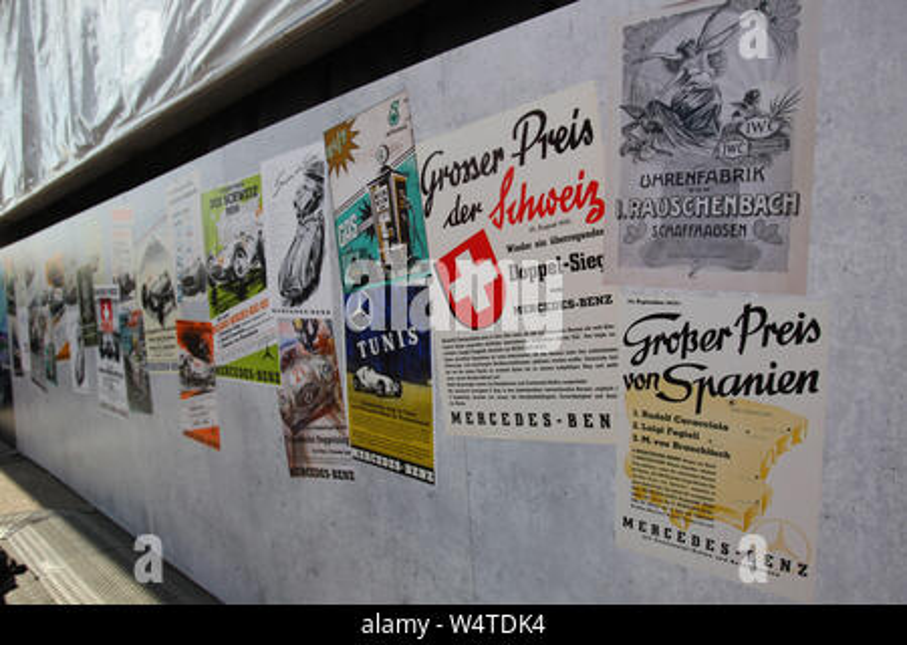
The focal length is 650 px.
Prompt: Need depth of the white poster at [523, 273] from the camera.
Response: ~1.62 meters

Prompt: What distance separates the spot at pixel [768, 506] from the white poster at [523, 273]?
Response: ~0.74 meters

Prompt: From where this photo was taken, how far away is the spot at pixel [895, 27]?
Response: ~1.15 meters

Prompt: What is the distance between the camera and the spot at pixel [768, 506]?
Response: ~1.32 meters

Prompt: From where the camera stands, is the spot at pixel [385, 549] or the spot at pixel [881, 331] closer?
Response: the spot at pixel [881, 331]

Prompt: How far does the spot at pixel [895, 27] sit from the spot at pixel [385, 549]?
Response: ~1.84 meters

